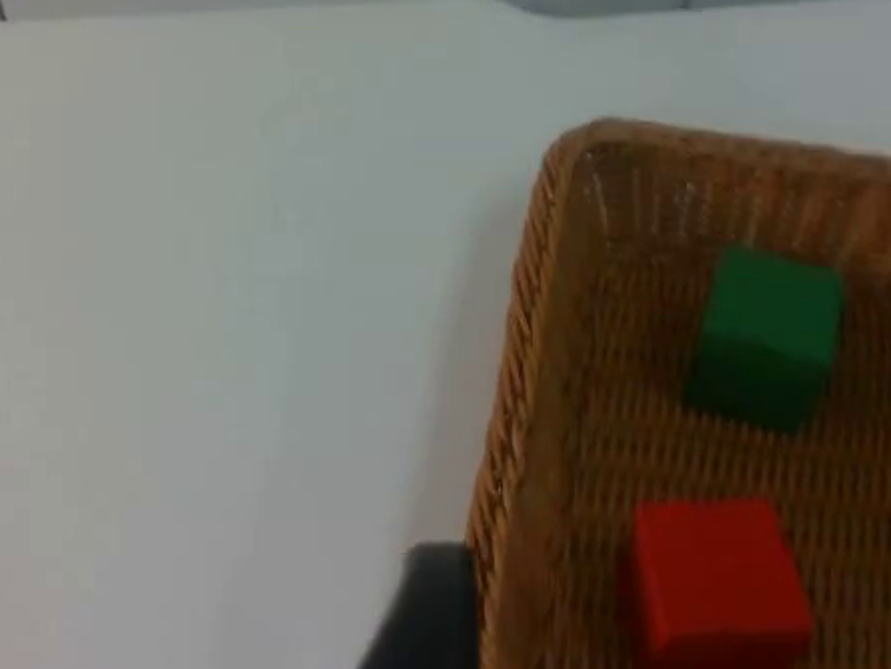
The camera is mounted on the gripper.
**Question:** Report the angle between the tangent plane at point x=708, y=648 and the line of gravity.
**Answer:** 0°

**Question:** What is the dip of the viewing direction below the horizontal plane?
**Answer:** 51°

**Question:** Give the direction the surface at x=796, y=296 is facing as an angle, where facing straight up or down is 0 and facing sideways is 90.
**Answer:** 2°

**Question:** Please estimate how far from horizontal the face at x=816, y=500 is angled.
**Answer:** 2°

